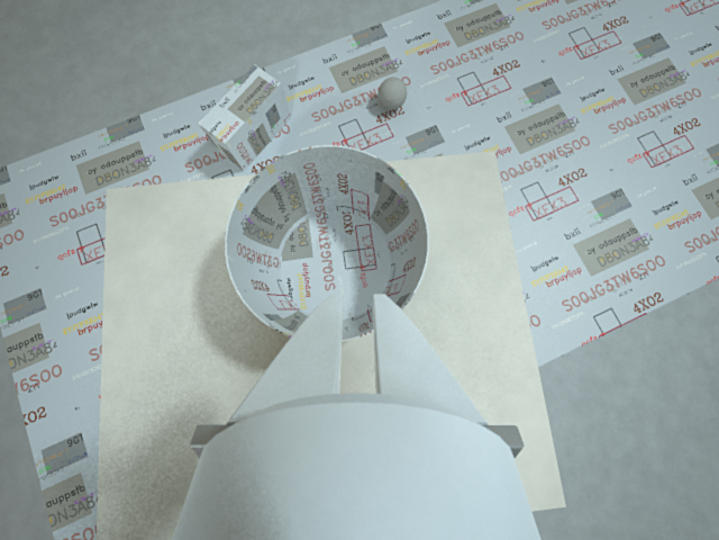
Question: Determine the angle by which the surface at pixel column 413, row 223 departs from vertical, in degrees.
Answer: 4

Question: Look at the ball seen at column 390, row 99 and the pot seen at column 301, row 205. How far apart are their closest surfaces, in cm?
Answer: 14.2

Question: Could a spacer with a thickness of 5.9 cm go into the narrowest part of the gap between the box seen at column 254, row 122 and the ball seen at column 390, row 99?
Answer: Yes

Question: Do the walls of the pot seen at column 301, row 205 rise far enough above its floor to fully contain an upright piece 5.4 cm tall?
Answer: Yes

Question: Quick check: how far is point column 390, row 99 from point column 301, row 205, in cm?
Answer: 18.8

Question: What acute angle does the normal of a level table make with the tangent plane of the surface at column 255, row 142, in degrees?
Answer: 0

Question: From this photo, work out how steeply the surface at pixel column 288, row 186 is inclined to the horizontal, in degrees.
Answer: 83

